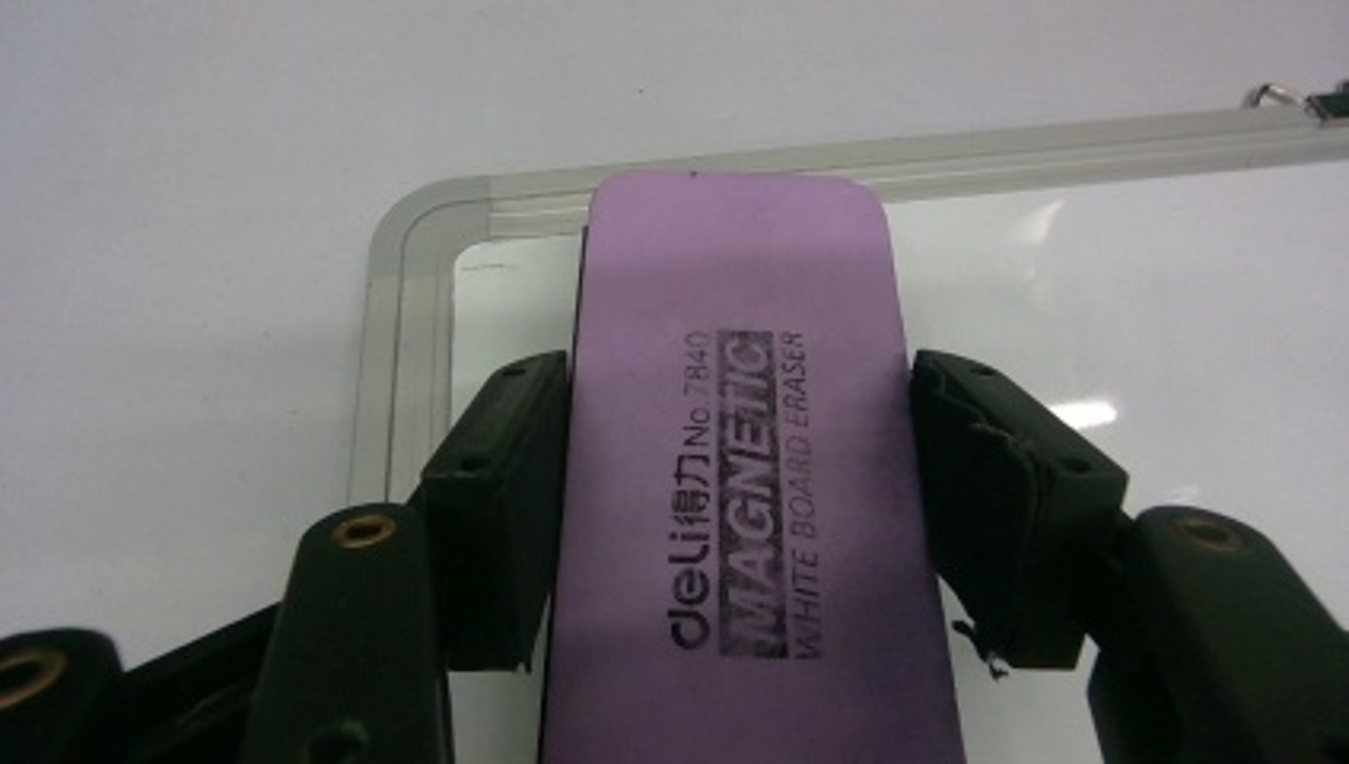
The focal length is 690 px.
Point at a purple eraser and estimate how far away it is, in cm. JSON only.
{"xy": [752, 631], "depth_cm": 7.8}
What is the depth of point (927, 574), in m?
0.082
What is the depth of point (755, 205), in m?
0.103
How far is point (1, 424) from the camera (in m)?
0.141
